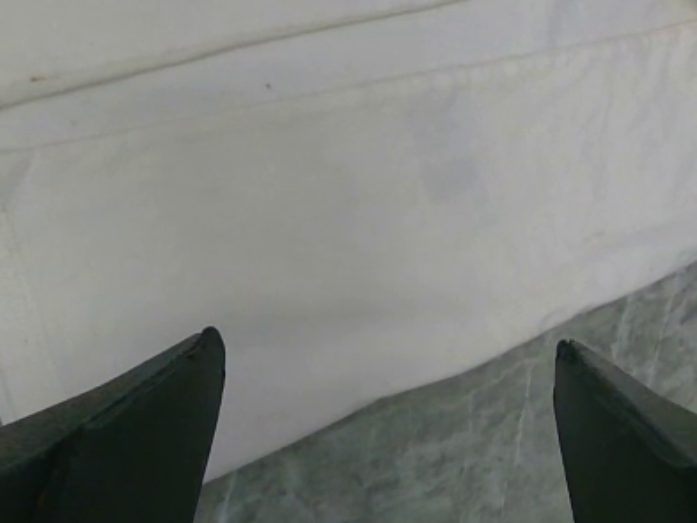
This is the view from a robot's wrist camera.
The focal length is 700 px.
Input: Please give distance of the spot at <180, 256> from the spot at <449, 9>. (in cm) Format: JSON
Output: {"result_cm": 16.5}
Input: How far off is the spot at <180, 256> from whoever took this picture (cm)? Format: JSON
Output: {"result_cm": 27.3}
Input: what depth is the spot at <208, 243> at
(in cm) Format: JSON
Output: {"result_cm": 27.7}
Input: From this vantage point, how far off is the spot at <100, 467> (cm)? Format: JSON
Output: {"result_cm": 9.6}
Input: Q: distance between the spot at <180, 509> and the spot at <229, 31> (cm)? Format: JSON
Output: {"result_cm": 20.6}
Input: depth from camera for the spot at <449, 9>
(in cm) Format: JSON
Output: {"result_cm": 31.8}
